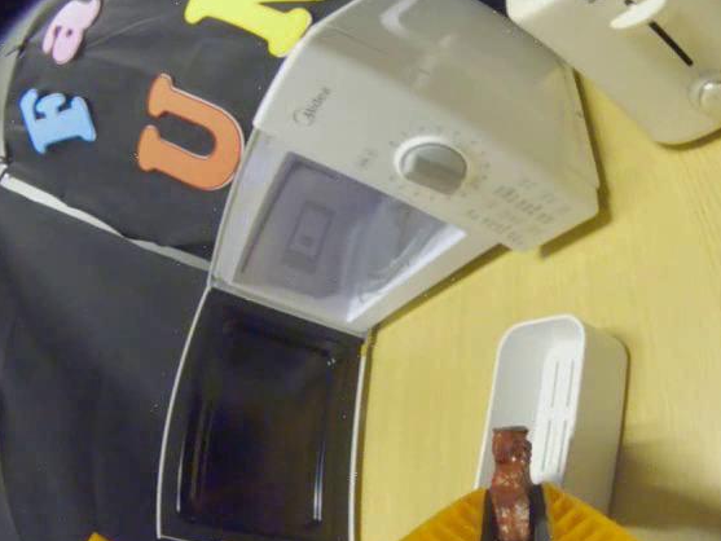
Q: Which one is closer to the lens, point (381,45) or the brown chicken leg at (511,485), in this image?
A: the brown chicken leg at (511,485)
Q: Which one is closer to the lens, point (275,51) or the white toaster at (647,33), in this image?
A: the white toaster at (647,33)
Q: Which one is closer to the lens, point (695,170) or point (310,495), in this image?
A: point (695,170)
